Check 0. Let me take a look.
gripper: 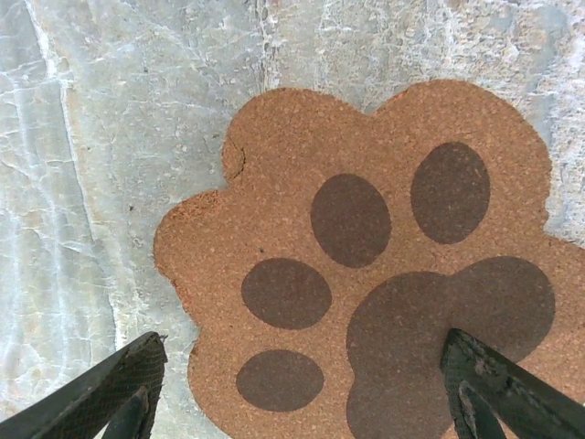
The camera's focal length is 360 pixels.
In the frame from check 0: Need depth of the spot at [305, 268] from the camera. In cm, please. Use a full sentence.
Along the camera's viewing axis, the spot at [305, 268] is 9.7 centimetres out.
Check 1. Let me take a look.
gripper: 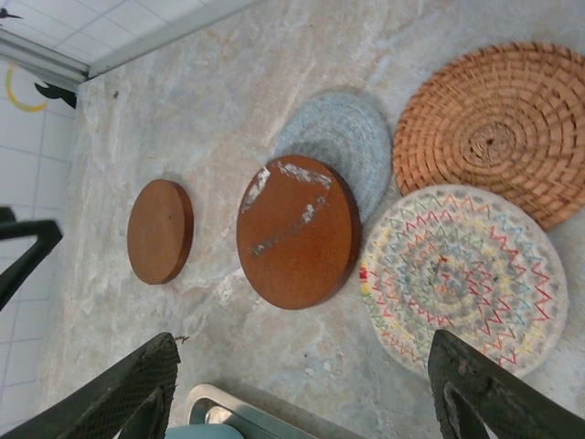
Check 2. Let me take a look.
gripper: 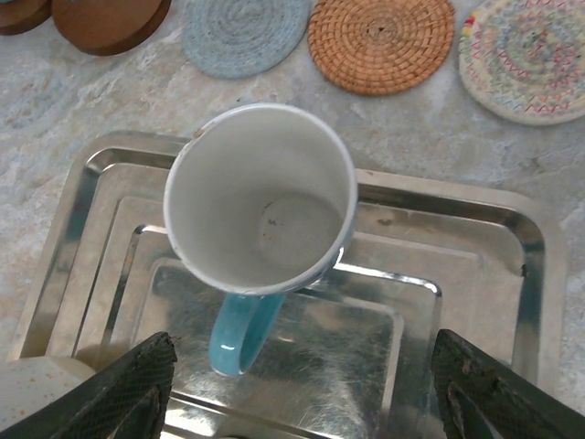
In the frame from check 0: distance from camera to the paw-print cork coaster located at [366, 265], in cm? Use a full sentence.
The photo places the paw-print cork coaster located at [366, 265] at a depth of 9.6 centimetres.
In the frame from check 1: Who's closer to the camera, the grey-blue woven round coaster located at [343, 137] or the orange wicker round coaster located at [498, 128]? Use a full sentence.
Out of the grey-blue woven round coaster located at [343, 137] and the orange wicker round coaster located at [498, 128], closest to the camera is the orange wicker round coaster.
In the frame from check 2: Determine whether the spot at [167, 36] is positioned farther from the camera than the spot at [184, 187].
Yes.
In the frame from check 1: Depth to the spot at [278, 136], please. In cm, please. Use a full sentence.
The spot at [278, 136] appears at a camera distance of 29.4 centimetres.
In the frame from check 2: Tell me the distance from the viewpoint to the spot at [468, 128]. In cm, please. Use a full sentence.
The range from the camera to the spot at [468, 128] is 24.4 centimetres.
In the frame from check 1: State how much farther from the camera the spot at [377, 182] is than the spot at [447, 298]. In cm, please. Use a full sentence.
From the camera, the spot at [377, 182] is more distant than the spot at [447, 298] by 3.6 centimetres.
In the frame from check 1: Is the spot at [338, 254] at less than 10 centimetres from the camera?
No.
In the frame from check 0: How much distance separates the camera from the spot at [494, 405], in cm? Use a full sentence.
Seen from the camera, the spot at [494, 405] lies at a depth of 7.0 centimetres.
